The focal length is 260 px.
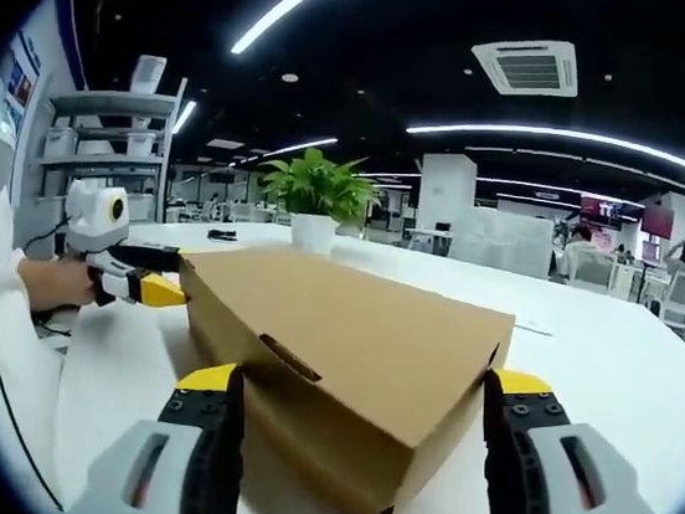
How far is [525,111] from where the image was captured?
230.6 cm

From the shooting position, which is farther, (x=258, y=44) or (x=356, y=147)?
(x=356, y=147)

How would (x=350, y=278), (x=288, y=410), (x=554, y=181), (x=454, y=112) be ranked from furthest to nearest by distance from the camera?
(x=554, y=181) > (x=454, y=112) > (x=350, y=278) > (x=288, y=410)

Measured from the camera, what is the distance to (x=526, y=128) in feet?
8.70

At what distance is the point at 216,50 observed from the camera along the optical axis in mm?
1990

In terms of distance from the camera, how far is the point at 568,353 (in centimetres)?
25.5

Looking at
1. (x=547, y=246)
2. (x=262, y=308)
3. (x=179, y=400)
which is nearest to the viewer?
(x=179, y=400)

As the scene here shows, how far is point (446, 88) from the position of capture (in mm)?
2473

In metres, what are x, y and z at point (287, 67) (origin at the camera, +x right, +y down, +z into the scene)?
(-0.698, -2.281, 2.500)

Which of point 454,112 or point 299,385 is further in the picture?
point 454,112

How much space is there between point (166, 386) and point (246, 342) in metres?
0.13

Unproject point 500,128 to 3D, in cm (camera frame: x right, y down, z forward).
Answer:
(226.6, -186.5, 293.2)

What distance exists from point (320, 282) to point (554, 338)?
0.39m

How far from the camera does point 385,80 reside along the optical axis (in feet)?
8.51

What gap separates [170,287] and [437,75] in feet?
10.25

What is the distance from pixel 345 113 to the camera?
3703mm

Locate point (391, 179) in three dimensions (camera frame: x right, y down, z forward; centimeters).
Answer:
(97.4, -155.4, 500.6)

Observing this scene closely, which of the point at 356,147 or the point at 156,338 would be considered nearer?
the point at 156,338

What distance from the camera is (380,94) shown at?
298.0 centimetres

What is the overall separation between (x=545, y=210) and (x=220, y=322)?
5.98 m

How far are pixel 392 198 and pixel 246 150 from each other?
129.83 inches

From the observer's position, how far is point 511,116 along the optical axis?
255.6cm

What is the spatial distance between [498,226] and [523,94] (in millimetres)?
2180
